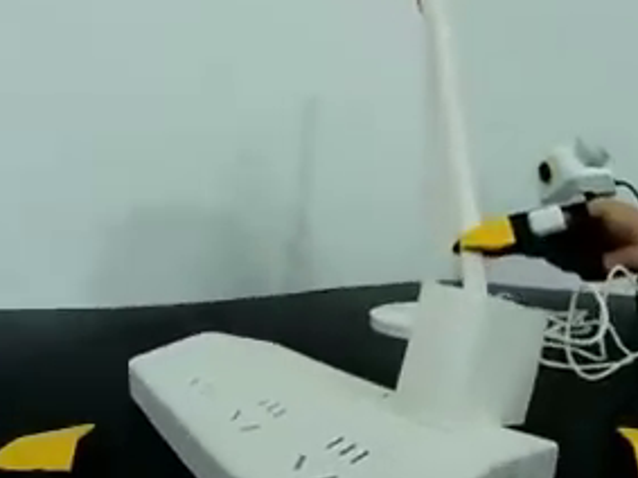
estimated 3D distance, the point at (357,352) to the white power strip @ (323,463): 24.1cm
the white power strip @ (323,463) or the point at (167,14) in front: the white power strip @ (323,463)
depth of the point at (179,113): 59.6cm
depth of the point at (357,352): 37.7cm
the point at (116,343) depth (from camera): 36.8cm
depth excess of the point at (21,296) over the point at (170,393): 27.8cm
